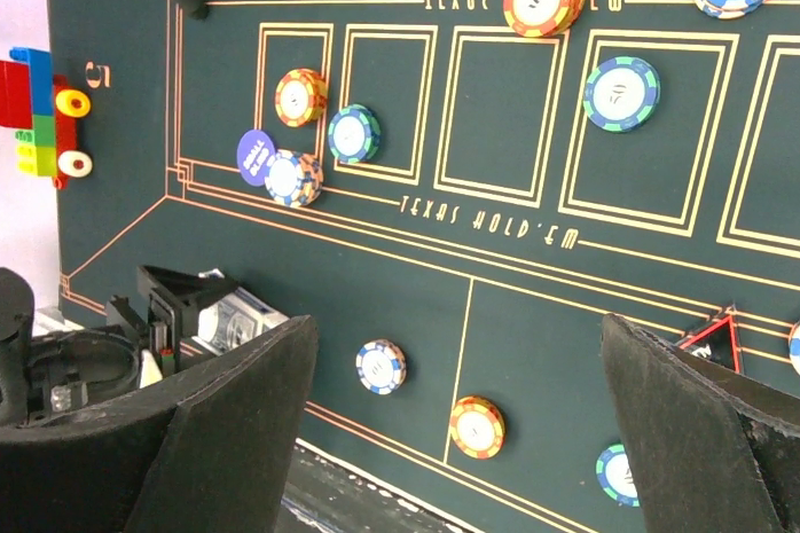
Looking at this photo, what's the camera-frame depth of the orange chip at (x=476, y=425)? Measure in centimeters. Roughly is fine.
34 centimetres.

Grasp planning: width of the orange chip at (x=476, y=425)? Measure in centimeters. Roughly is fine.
4 centimetres.

